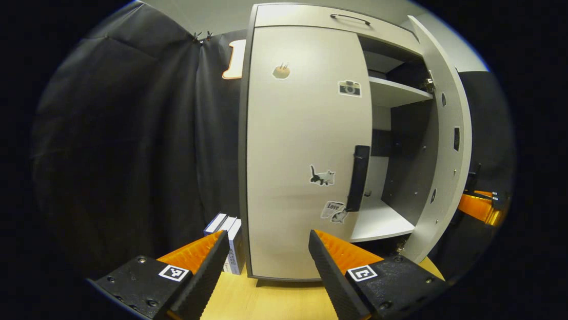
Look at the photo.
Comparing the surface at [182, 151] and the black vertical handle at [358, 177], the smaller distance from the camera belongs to the black vertical handle at [358, 177].
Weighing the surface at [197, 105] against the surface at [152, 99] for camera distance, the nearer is the surface at [152, 99].
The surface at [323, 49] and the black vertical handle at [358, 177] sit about 30.8cm from each other.
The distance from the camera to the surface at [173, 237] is 54.8cm.
